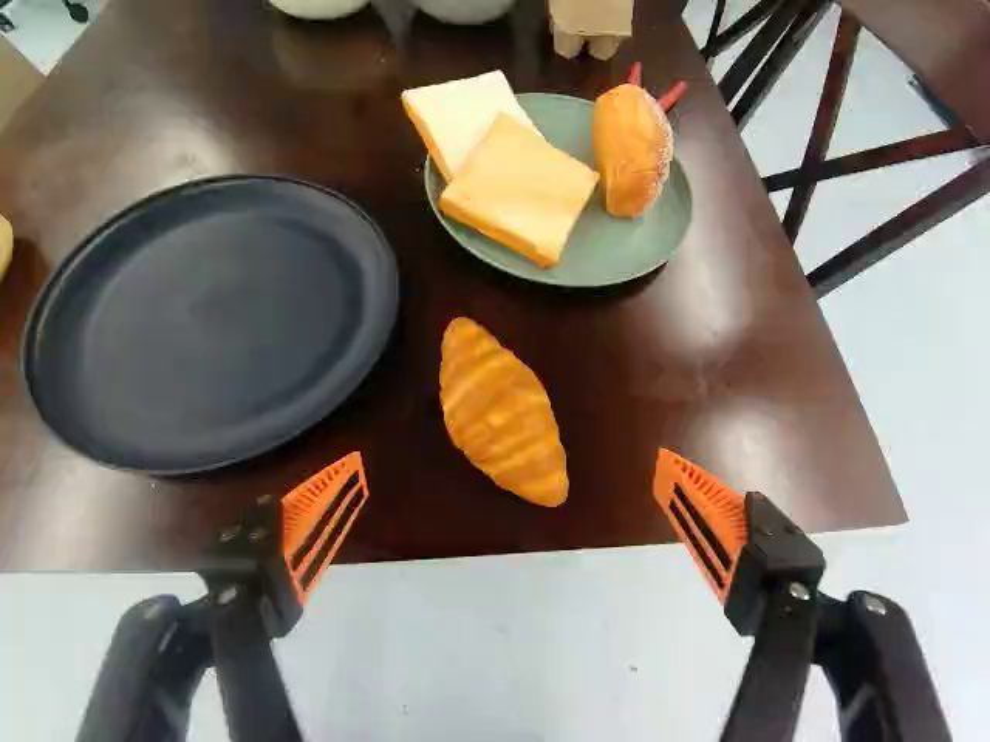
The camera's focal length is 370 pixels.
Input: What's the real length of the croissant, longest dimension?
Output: 119mm
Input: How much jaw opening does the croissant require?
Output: 66mm
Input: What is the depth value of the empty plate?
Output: 267mm
